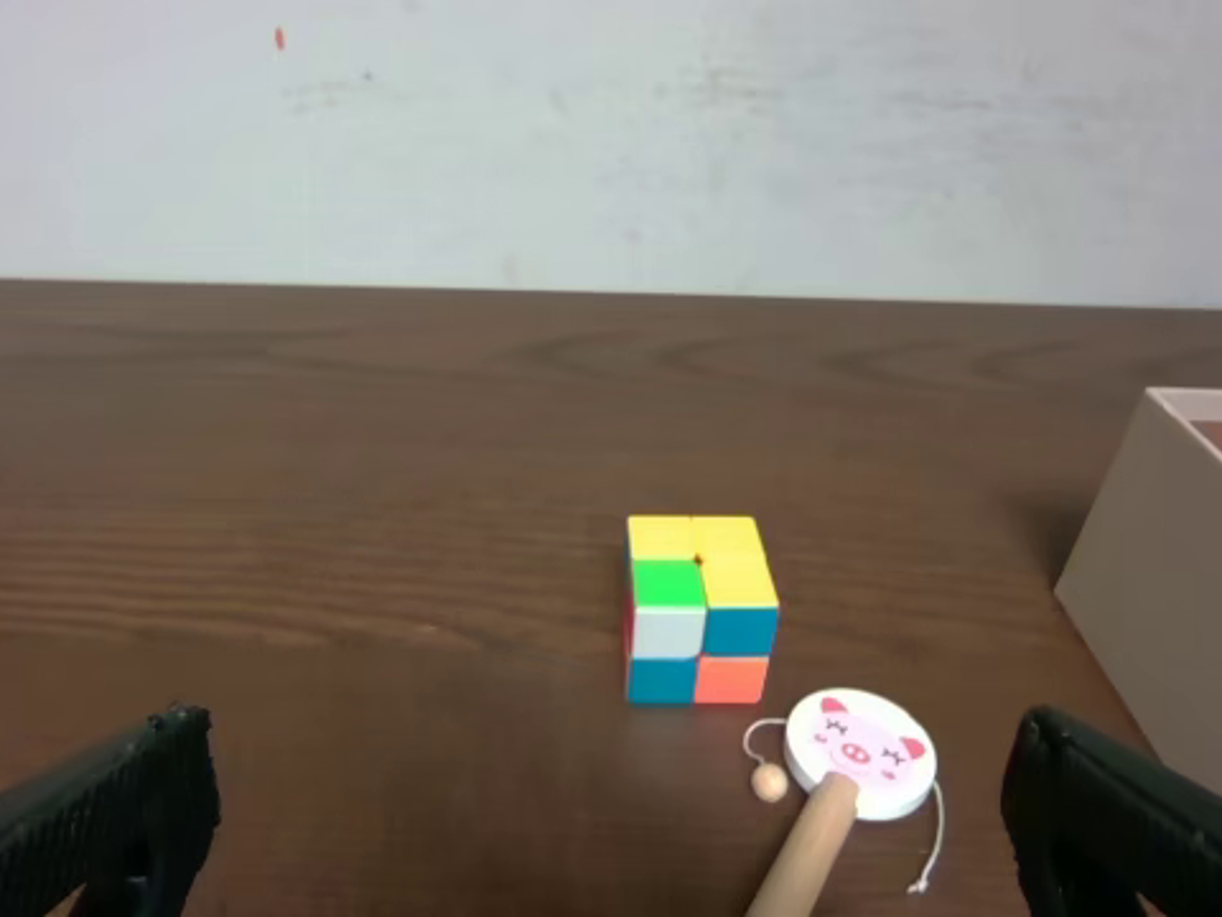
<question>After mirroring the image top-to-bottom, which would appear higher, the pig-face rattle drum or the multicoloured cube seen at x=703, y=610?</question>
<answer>the pig-face rattle drum</answer>
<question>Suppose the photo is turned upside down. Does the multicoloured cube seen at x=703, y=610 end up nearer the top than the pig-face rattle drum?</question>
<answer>no</answer>
